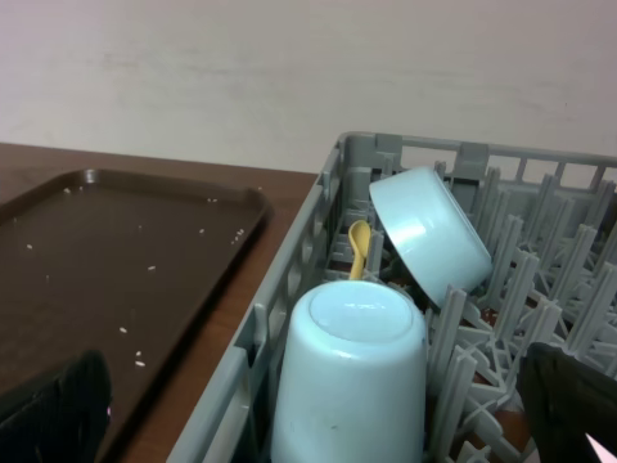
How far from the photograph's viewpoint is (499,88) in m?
0.524

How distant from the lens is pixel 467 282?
0.297m

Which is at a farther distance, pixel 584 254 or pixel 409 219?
pixel 584 254

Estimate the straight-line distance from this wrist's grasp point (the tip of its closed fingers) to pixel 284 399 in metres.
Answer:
0.093

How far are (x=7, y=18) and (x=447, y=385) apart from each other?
745 mm

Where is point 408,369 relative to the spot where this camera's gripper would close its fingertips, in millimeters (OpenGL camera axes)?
(39, -18, -64)

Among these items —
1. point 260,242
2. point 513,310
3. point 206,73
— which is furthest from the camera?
point 206,73

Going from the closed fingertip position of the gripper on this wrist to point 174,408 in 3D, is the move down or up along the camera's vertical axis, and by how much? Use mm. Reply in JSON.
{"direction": "down", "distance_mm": 85}

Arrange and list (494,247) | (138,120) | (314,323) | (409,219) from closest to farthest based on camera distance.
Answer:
(314,323)
(409,219)
(494,247)
(138,120)

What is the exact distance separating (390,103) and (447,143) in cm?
12.6

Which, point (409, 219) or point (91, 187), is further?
point (91, 187)

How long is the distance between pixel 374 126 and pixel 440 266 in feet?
1.096

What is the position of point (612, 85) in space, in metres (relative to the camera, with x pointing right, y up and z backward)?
(0.367, 0.176, -0.500)

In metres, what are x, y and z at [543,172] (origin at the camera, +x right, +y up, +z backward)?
(0.273, 0.068, -0.483)

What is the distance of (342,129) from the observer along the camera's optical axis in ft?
1.919

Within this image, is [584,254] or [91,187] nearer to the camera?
[584,254]

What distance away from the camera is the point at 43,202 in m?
0.517

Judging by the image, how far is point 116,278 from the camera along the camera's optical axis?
39.2 cm

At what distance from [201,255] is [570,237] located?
0.398 meters

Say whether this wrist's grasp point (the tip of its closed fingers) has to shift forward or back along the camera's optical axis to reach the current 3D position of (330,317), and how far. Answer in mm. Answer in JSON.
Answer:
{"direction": "forward", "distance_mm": 77}

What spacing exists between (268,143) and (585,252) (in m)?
0.426

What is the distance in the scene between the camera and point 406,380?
0.160m

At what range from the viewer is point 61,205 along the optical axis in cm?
51.2

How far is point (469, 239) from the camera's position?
0.938ft

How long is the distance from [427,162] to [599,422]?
0.465 meters

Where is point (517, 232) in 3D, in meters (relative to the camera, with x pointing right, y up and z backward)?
(0.170, 0.000, -0.339)

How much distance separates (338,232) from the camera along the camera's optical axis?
0.450 metres
